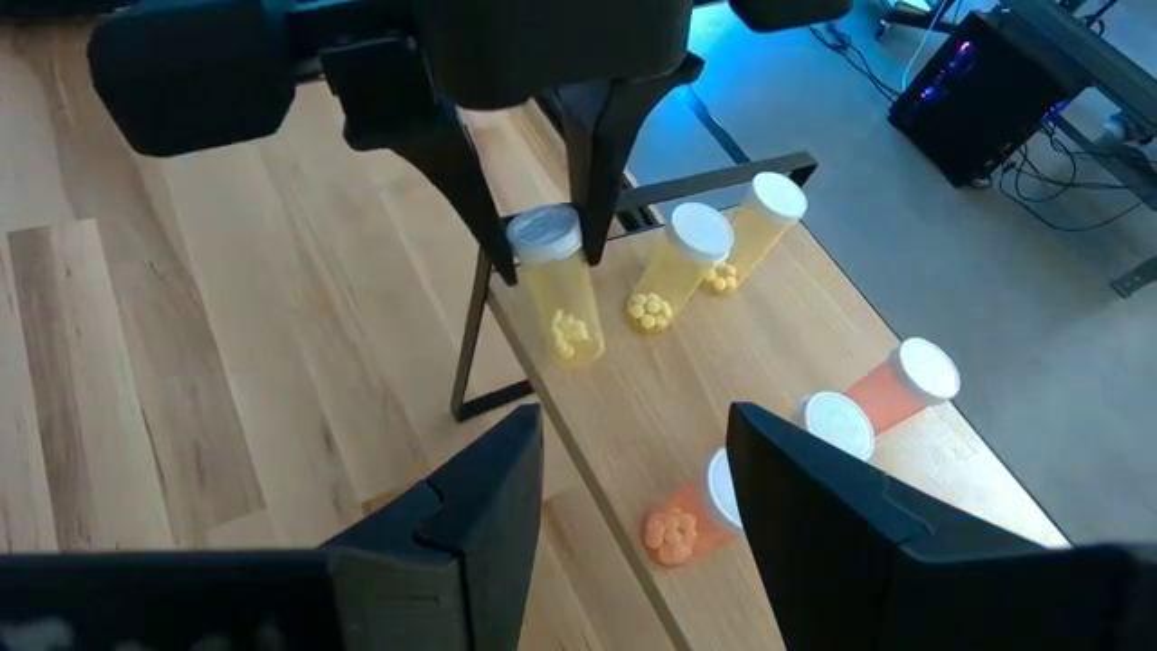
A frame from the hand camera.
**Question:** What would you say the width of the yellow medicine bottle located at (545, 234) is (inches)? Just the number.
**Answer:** 0.9

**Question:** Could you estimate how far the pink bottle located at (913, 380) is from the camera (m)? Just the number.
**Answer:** 0.219

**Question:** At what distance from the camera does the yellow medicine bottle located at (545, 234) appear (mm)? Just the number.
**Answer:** 199

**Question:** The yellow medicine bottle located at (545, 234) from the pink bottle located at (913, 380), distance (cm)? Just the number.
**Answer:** 14.8

